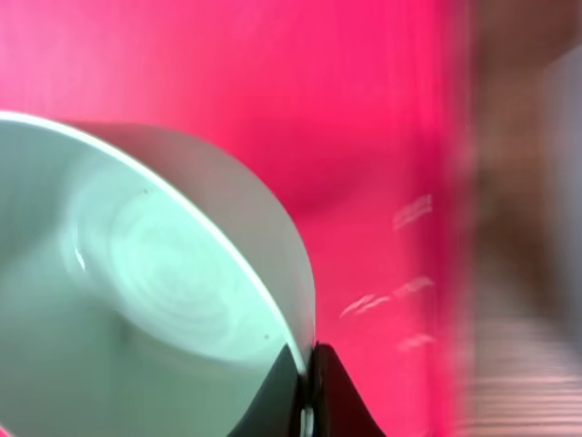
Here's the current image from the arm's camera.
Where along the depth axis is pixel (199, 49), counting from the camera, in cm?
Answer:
19.4 cm
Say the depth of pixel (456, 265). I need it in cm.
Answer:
20.2 cm
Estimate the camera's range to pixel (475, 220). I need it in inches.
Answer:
7.7 in
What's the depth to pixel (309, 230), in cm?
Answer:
20.6 cm
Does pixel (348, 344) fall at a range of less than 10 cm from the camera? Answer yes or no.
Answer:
no
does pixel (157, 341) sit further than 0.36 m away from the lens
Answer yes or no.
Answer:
no
